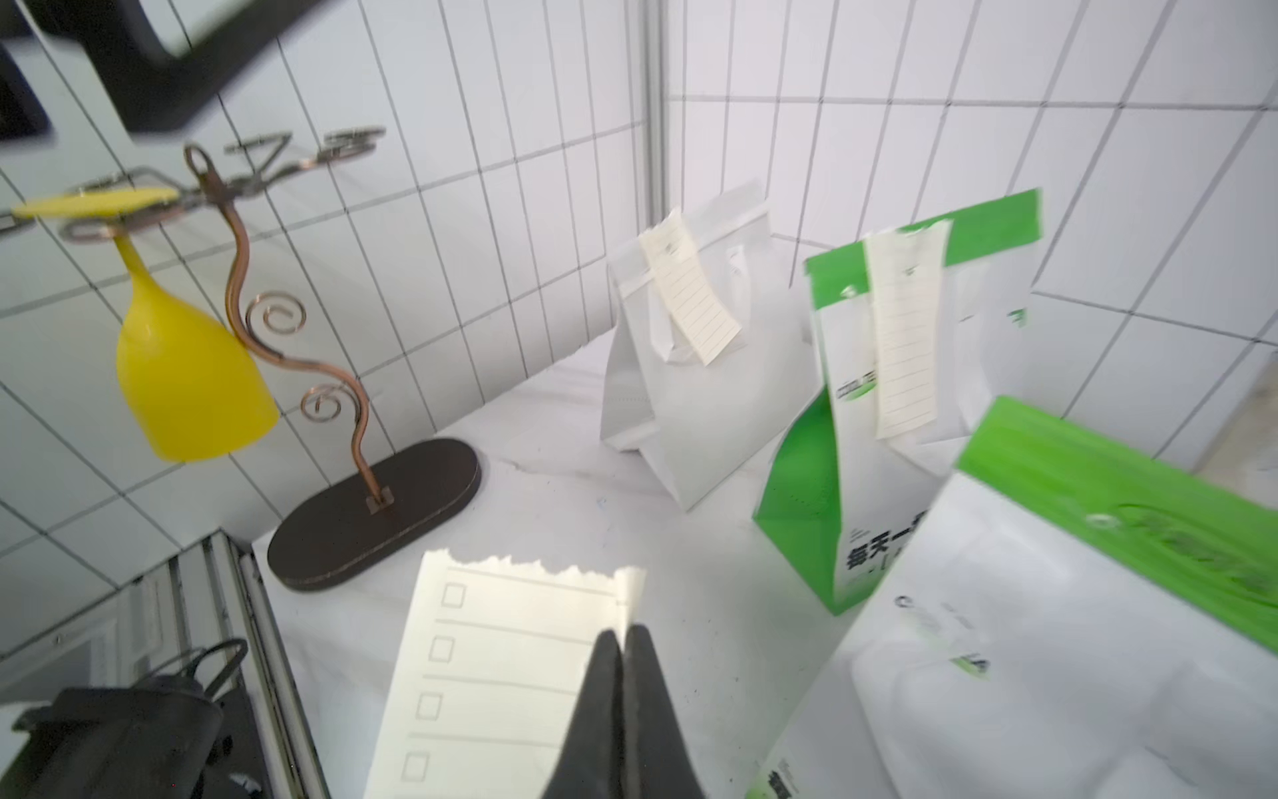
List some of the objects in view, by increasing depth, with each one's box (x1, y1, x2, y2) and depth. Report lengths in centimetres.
1. green and white bag: [747, 398, 1278, 799]; 15.3 cm
2. lined paper note: [865, 220, 951, 439]; 30.3 cm
3. green and white bag: [754, 190, 1040, 613]; 31.9 cm
4. yellow plastic cup: [114, 236, 279, 461]; 32.8 cm
5. lined paper note: [640, 208, 741, 365]; 43.2 cm
6. white paper bag: [601, 184, 819, 510]; 44.1 cm
7. copper scroll stand: [62, 128, 481, 591]; 47.2 cm

